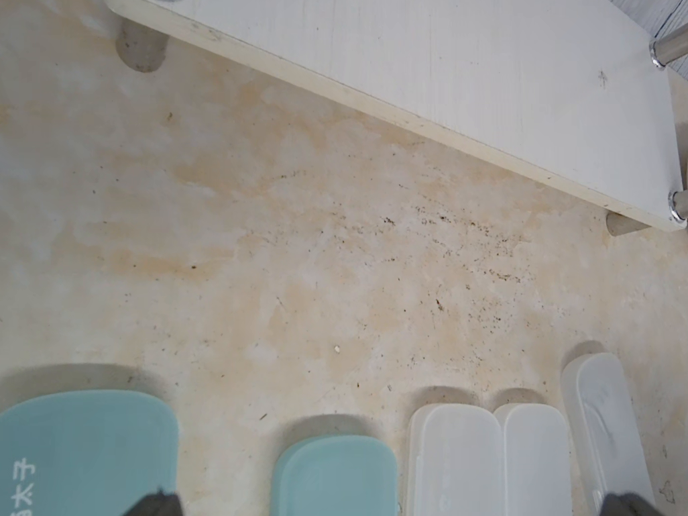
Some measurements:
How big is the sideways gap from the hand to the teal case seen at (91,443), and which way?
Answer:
About 12.2 centimeters left, I think.
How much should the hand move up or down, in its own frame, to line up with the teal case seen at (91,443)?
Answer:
The gripper should go 6.6 centimeters down.
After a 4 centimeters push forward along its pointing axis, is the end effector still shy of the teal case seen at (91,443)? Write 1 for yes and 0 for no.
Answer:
1
